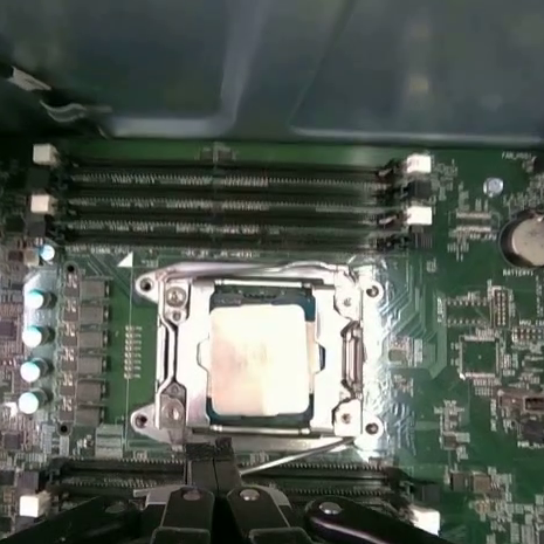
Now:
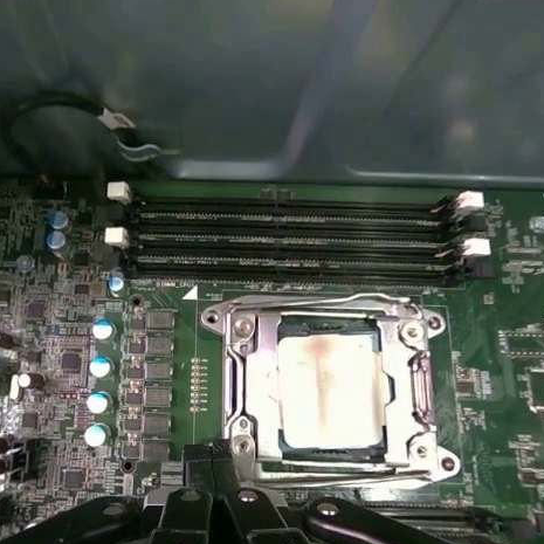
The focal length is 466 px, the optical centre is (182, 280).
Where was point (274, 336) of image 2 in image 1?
[206, 305]
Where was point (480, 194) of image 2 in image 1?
[428, 158]
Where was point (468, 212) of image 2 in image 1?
[414, 178]
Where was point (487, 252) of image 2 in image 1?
[428, 221]
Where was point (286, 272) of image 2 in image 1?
[223, 238]
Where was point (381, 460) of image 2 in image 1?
[307, 426]
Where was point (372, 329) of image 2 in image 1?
[308, 298]
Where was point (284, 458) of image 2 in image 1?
[212, 423]
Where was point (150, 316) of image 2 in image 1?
[82, 285]
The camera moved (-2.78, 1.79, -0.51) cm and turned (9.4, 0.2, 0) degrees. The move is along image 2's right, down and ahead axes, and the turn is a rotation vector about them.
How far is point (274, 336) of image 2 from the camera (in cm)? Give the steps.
In image 1: (206, 305)
Lens distortion: small
Without the rotation = (206, 305) rotated by (-9.4, -0.2, 0) degrees = (205, 383)
Shift in x = 205 - 274 = -69 px
Pixels from centre = 205 - 182 = 23 px
Depth = (focal length · move right - pixels from centre · move ahead) / shift = (466 · (-2.78) - 23 · (-0.51)) / (-69) = (-1295.48 - (-11.73)) / (-69) = -1283.75 / (-69) = 18.6 cm
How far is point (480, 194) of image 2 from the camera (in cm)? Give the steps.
In image 1: (428, 158)
Lens distortion: small
Without the rotation = (428, 158) rotated by (-9.4, -0.2, 0) degrees = (419, 237)
Shift in x = 419 - 480 = -61 px
Pixels from centre = 419 - 182 = 237 px
Depth = (focal length · move right - pixels from centre · move ahead) / shift = (466 · (-2.78) - 237 · (-0.51)) / (-61) = (-1295.48 - (-120.87)) / (-61) = -1174.61 / (-61) = 19.3 cm
